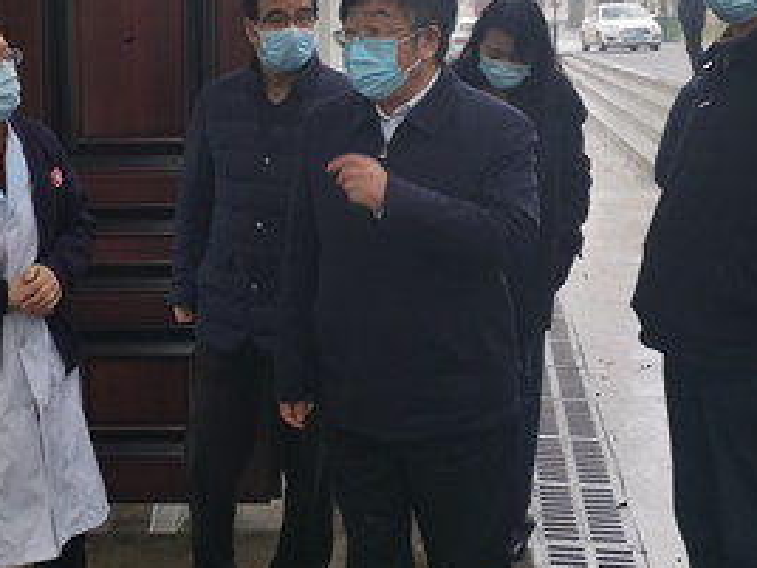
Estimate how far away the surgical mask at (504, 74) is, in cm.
370.3
